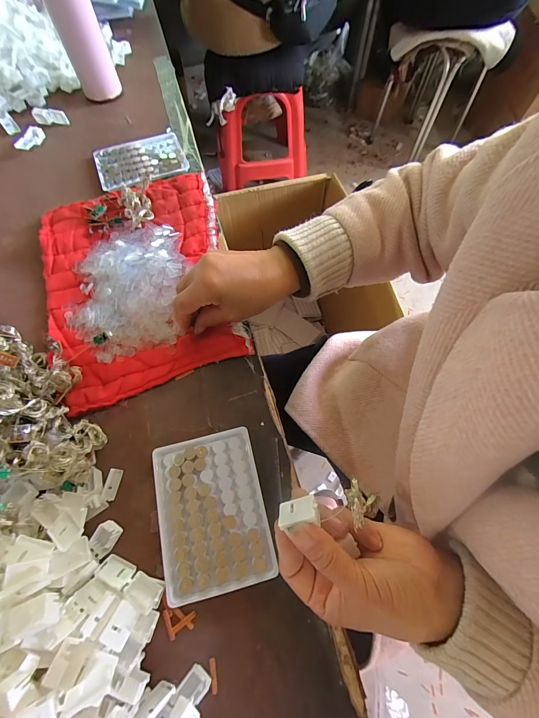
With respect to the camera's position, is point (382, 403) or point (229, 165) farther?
point (229, 165)

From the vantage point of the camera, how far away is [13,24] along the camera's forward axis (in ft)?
1.895

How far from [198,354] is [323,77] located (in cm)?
199.0

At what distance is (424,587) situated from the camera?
0.667 ft

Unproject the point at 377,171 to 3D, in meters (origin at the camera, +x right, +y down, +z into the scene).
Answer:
(0.531, -0.922, 1.551)

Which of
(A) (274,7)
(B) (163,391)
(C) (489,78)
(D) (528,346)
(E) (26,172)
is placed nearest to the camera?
(D) (528,346)

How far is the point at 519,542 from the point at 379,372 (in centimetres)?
23.2

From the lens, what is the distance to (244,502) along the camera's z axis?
292 millimetres

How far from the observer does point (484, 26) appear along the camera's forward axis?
3.475 feet

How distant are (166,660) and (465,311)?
34.2 cm

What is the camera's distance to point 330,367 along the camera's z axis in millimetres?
457

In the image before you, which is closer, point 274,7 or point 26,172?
point 26,172

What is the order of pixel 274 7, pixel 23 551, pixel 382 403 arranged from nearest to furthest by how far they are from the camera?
pixel 23 551, pixel 382 403, pixel 274 7

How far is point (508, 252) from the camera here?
17.9 cm

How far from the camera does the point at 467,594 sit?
0.204 m

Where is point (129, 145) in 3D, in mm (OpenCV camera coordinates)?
(-220, -338, 498)

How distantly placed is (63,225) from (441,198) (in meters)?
0.448

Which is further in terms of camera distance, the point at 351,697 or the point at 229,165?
the point at 229,165

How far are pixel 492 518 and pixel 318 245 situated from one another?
0.826 ft

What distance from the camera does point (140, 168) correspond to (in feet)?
1.546

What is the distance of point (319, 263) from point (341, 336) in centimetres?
20.2

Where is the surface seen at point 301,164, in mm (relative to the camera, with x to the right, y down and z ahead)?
(141, -865, 1400)

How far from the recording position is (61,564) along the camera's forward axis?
241 millimetres
